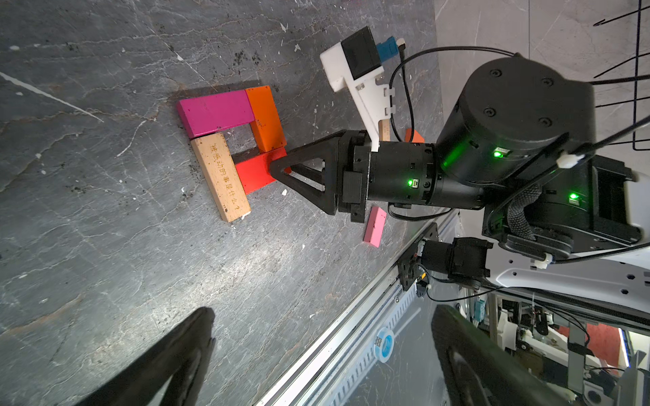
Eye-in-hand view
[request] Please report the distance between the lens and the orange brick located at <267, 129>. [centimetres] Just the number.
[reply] 23.7
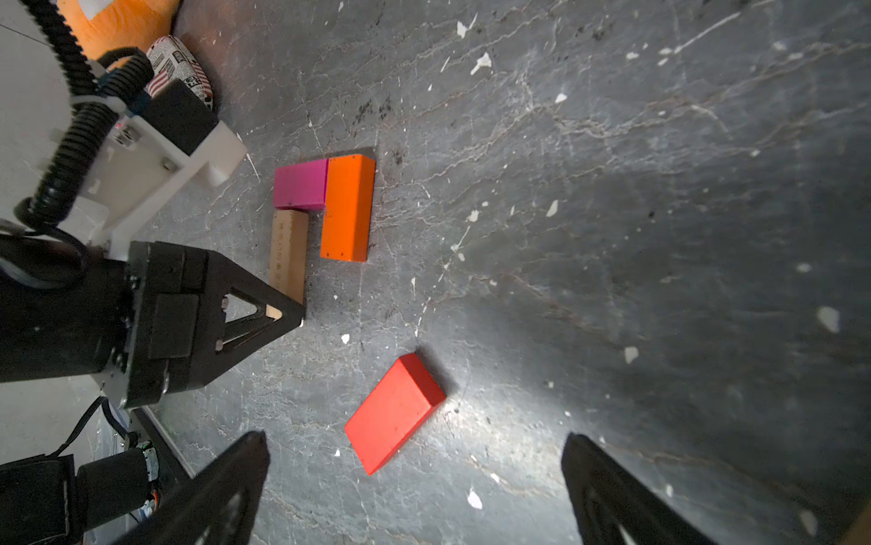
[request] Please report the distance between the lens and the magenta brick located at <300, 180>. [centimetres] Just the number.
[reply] 21.2
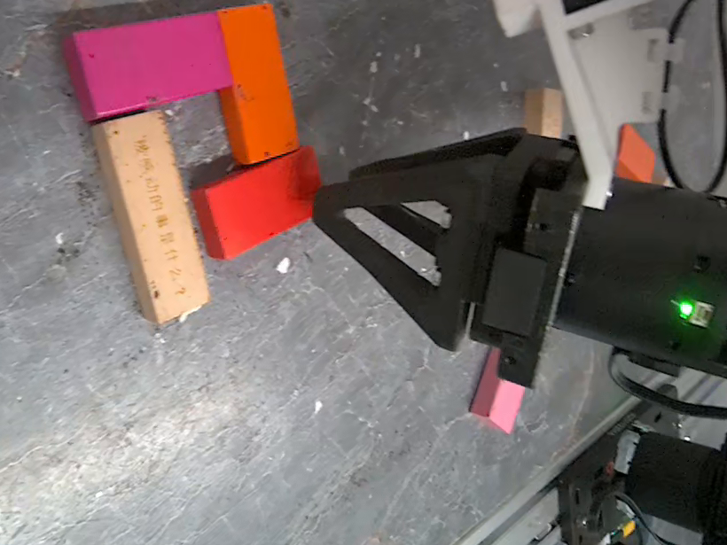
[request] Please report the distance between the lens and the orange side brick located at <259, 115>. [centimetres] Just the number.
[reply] 25.5
